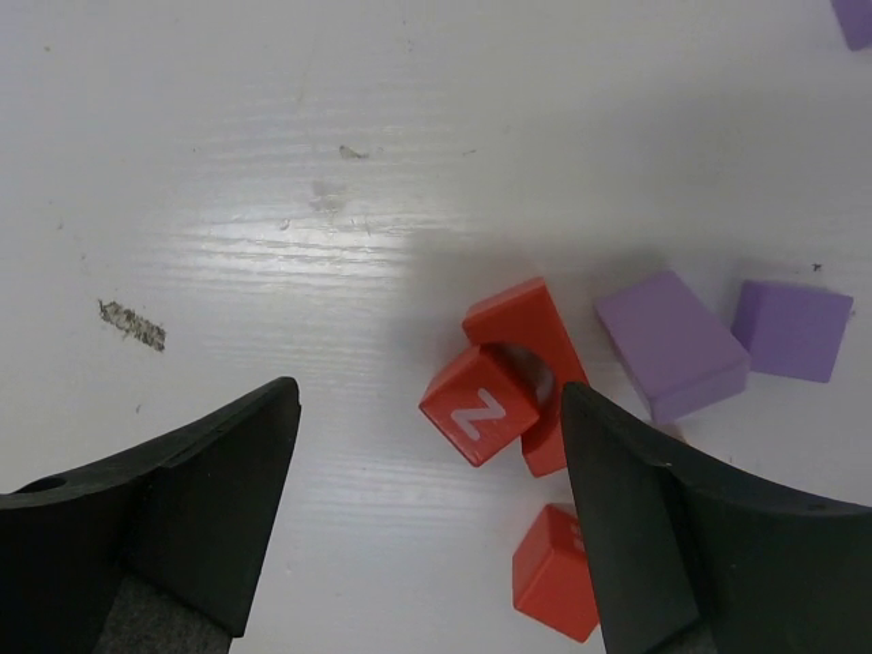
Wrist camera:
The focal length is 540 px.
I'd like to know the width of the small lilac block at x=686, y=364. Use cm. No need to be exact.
About 3 centimetres.

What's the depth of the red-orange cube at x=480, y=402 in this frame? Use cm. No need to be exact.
That's 18 centimetres.

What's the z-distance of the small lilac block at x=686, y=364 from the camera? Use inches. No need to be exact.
The camera is 6 inches from the small lilac block at x=686, y=364.

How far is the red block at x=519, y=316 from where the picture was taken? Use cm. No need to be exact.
Roughly 17 centimetres from the viewpoint.

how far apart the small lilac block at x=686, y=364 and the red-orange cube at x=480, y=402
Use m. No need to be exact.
Looks like 0.06 metres.

